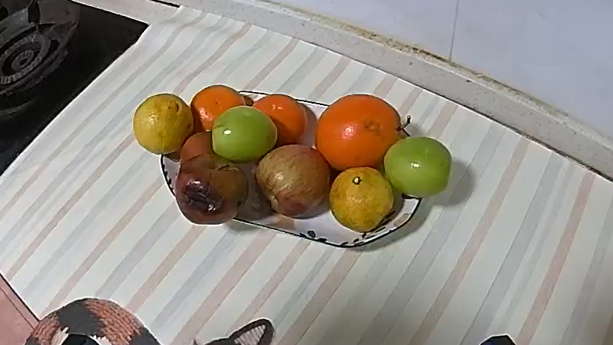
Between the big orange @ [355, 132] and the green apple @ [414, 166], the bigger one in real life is the big orange.
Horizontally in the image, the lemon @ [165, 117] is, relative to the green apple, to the left.
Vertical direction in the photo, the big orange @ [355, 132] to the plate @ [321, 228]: down.
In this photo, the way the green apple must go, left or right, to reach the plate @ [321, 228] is left.
